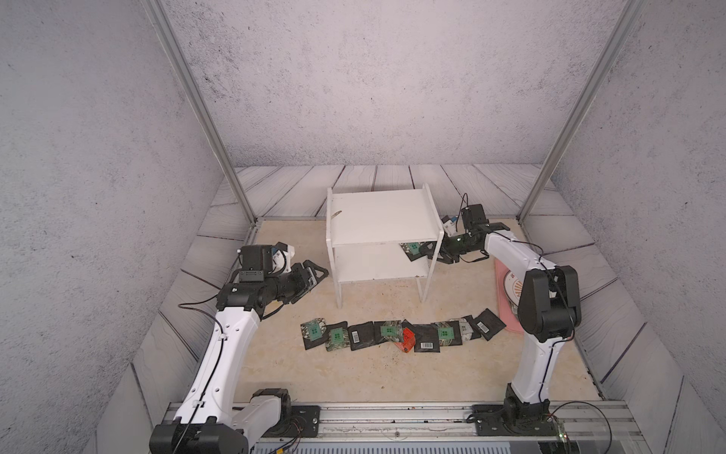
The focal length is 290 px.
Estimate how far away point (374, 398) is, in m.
0.787
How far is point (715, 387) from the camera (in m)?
0.568
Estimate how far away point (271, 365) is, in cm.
84.9
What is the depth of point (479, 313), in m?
0.946
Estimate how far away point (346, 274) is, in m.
0.867
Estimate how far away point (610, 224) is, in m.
0.819
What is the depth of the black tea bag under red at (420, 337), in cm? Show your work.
True size ≈ 8.9 cm
Edges: (420, 322), (420, 352)
Size in the image = 352 − 322 = 30 px
Distance from the camera = focal length × true size / size in the image = 290 × 8.9 / 30 = 86.0 cm
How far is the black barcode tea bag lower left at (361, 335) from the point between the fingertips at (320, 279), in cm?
25.7
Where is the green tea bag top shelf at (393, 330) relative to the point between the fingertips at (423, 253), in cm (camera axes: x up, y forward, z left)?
-24.3, -3.0, 10.1
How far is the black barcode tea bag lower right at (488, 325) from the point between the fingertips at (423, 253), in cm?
30.4
